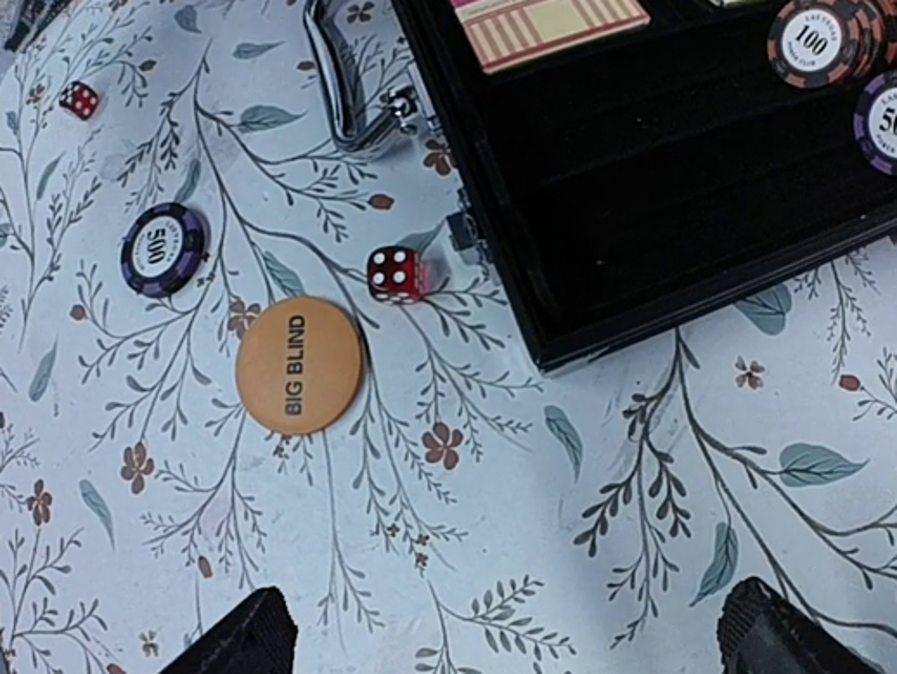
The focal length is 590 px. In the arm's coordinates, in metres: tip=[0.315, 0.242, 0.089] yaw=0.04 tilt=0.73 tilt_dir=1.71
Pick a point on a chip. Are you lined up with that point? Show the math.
Chip: pixel (163, 245)
Going straight down, the gripper lands at: (530, 561)
Error right in the image ≈ -0.143 m
Error up in the image ≈ 0.113 m
Image right, in the arm's axes = (cos(yaw), sin(yaw)) = (cos(0.04), sin(0.04)) = (0.999, 0.040)
Image up, in the arm's axes = (-sin(yaw), cos(yaw)) = (-0.040, 0.999)
Move = error right × image right + error up × image up = -0.143 × (0.999, 0.040) + 0.113 × (-0.040, 0.999) = (-0.147, 0.107) m
Target = tip + move = (0.315, 0.242) + (-0.147, 0.107) = (0.168, 0.349) m
Length of the move = √((-0.147)² + 0.107²) = 0.182 m
Lined up (within 0.02 m)? 0.182 ≥ 0.02, so no
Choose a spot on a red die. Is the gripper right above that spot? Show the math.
Red die: pixel (390, 265)
Going straight down, the gripper lands at: (530, 561)
Error right in the image ≈ -0.042 m
Error up in the image ≈ 0.094 m
Image right, in the arm's axes = (cos(yaw), sin(yaw)) = (cos(0.04), sin(0.04)) = (0.999, 0.040)
Image up, in the arm's axes = (-sin(yaw), cos(yaw)) = (-0.040, 0.999)
Move = error right × image right + error up × image up = -0.042 × (0.999, 0.040) + 0.094 × (-0.040, 0.999) = (-0.046, 0.092) m
Target = tip + move = (0.315, 0.242) + (-0.046, 0.092) = (0.269, 0.334) m
Length of the move = √((-0.046)² + 0.092²) = 0.103 m
Lined up (within 0.02 m)? 0.103 ≥ 0.02, so no
